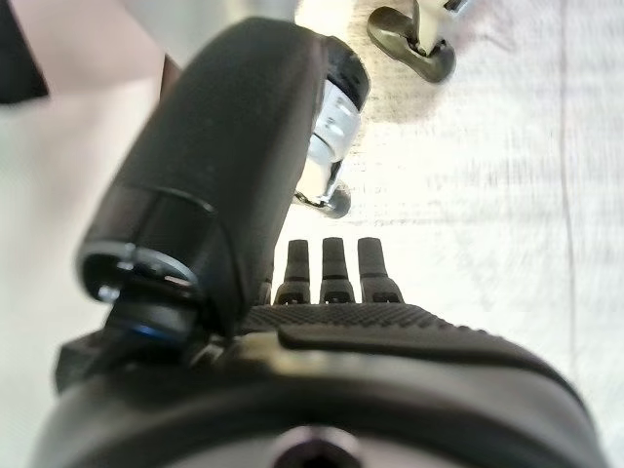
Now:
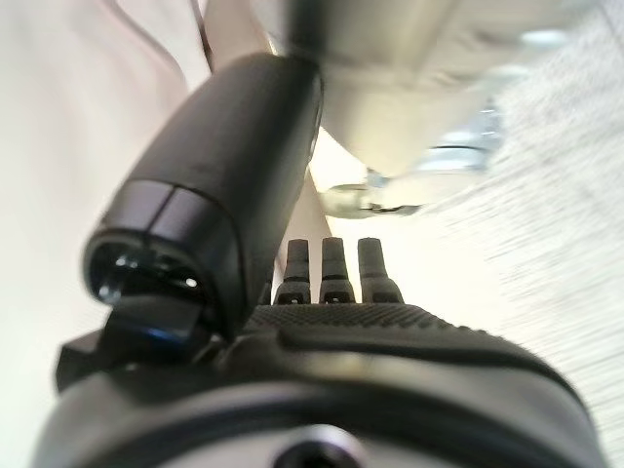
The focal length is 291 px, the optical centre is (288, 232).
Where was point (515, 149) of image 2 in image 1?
[449, 189]
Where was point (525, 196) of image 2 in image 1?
[441, 234]
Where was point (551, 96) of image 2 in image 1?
[499, 151]
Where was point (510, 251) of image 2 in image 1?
[412, 280]
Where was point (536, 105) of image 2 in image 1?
[482, 155]
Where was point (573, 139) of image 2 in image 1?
[502, 198]
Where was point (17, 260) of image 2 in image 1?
out of view
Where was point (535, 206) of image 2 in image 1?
[447, 246]
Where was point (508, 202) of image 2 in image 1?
[425, 235]
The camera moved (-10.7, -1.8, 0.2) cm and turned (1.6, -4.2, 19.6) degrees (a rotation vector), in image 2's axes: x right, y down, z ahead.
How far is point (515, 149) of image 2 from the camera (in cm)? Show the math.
Match in image 1: (449, 189)
Lens distortion: small
Without the rotation = (449, 189) rotated by (-1.6, 4.2, -19.6) degrees = (453, 139)
Shift in x = 453 - 515 = -62 px
Pixels from centre = 453 - 288 = 165 px
Depth = (focal length * move right - pixels from centre * move ahead) / shift = (291 * (-10.7) - 165 * 0.2) / (-62) = (-3113.7 - 33) / (-62) = -3146.7 / (-62) = 50.8 cm
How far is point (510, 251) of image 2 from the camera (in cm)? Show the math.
Match in image 1: (412, 280)
Lens distortion: small
Without the rotation = (412, 280) rotated by (-1.6, 4.2, -19.6) degrees = (449, 240)
Shift in x = 449 - 510 = -61 px
Pixels from centre = 449 - 288 = 161 px
Depth = (focal length * move right - pixels from centre * move ahead) / shift = (291 * (-10.7) - 161 * 0.2) / (-61) = (-3113.7 - 32.2) / (-61) = -3145.9 / (-61) = 51.6 cm
